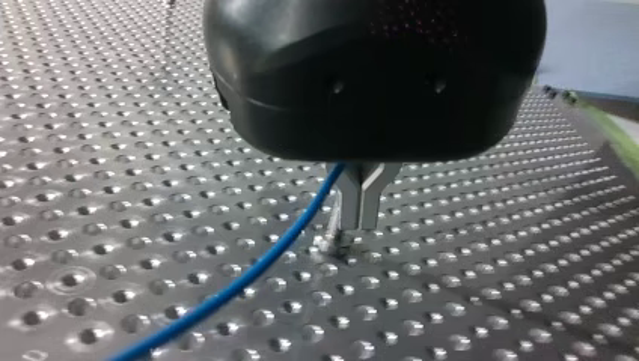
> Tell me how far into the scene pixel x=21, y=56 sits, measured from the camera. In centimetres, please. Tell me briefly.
The range from the camera to pixel x=21, y=56 is 33.3 centimetres.
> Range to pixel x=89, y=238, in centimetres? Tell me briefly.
The estimated depth of pixel x=89, y=238 from the camera is 19.2 centimetres.
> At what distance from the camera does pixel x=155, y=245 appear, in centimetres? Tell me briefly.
From the lens, pixel x=155, y=245 is about 19.7 centimetres away.
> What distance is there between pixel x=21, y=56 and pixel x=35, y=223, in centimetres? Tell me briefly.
The actual distance between pixel x=21, y=56 and pixel x=35, y=223 is close to 20.7 centimetres.
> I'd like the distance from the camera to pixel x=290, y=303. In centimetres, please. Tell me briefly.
The distance from the camera to pixel x=290, y=303 is 18.8 centimetres.
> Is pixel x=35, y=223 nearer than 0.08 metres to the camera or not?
No.
